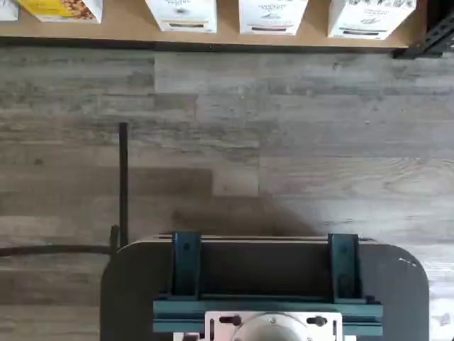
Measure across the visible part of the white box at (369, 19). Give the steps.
True span ≈ 14.6 cm
Endpoints: (329, 19), (403, 19)
Span in pixels = 403 − 329 = 74 px
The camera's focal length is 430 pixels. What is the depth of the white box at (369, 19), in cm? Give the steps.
Depth = focal length × true span ÷ span in pixels = 430 × 14.6 ÷ 74 = 84.8 cm
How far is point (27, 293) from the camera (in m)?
1.020
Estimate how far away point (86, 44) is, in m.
0.978
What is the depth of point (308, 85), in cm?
99.4
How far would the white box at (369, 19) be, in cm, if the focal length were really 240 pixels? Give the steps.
Depth = focal length × true span ÷ span in pixels = 240 × 14.6 ÷ 74 = 47.4 cm
